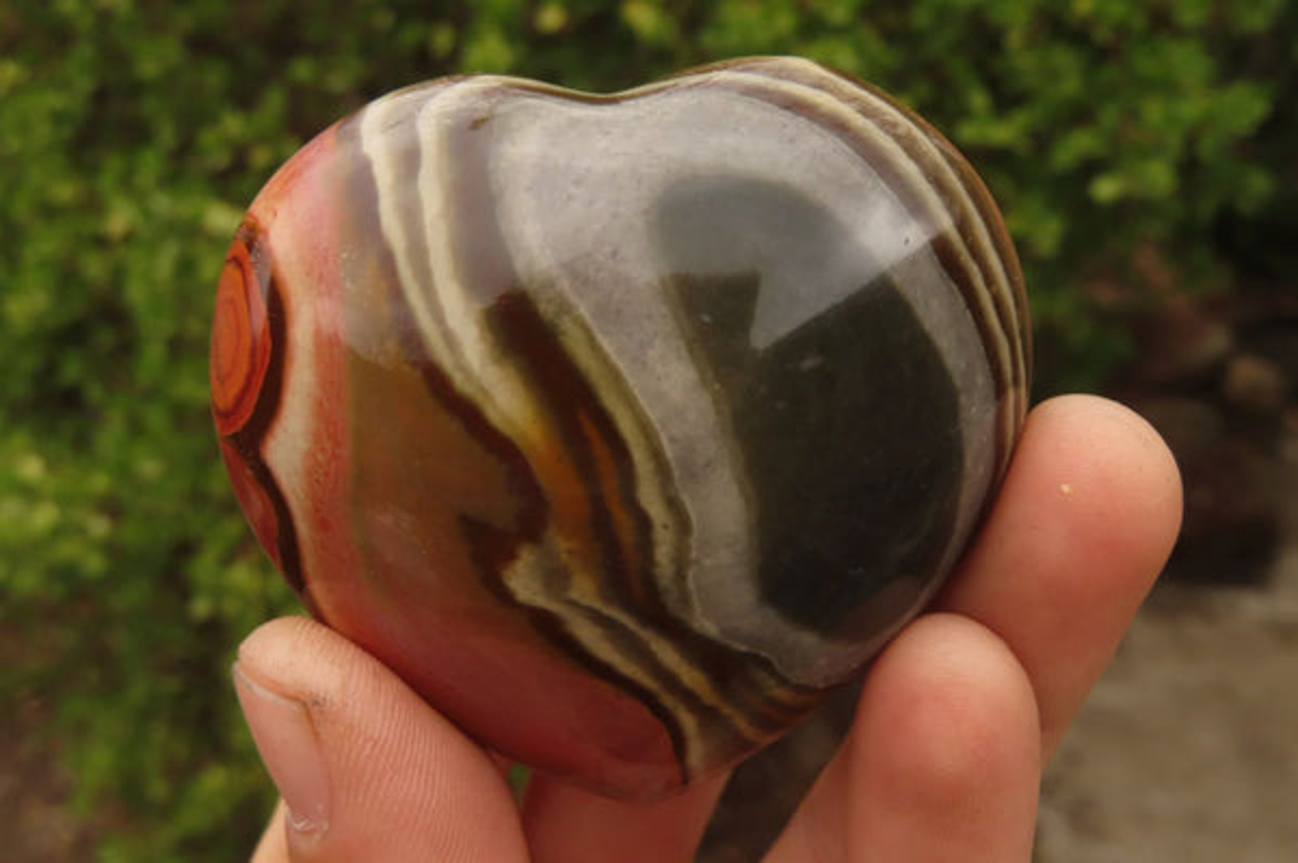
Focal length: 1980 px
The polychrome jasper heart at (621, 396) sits 155 millimeters from the camera.
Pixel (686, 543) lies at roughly 158 millimeters from the camera.
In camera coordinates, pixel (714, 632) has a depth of 163 millimeters.
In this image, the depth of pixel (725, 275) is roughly 155 millimeters.
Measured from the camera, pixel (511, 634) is 162 millimeters away.
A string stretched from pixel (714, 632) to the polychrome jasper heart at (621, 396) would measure 22 millimeters.
